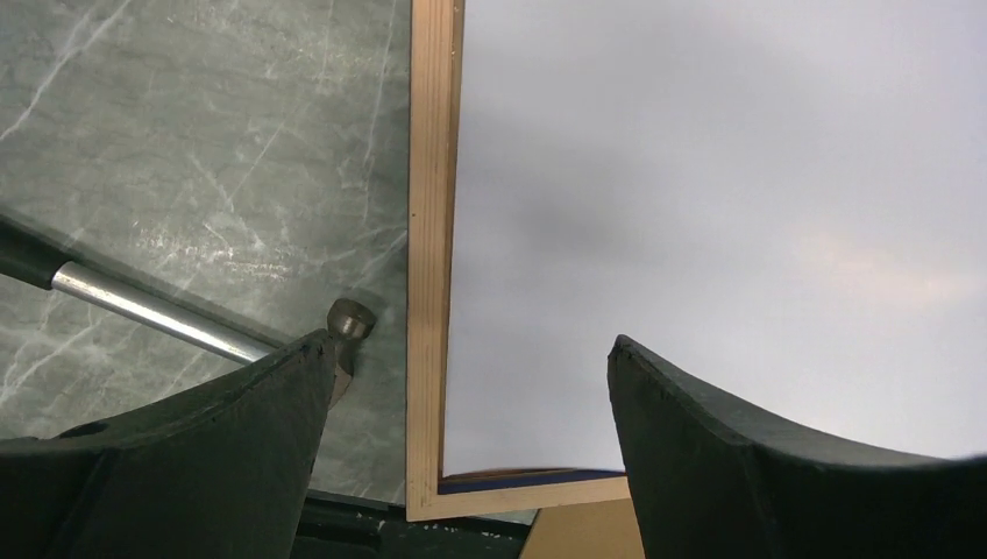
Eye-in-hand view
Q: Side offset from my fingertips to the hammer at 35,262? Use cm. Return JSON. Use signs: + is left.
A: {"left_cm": 16.6}
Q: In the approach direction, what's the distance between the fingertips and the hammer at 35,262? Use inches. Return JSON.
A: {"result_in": 1.6}
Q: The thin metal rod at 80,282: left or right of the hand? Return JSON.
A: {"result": "left"}
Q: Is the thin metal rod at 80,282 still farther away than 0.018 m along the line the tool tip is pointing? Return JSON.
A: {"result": true}
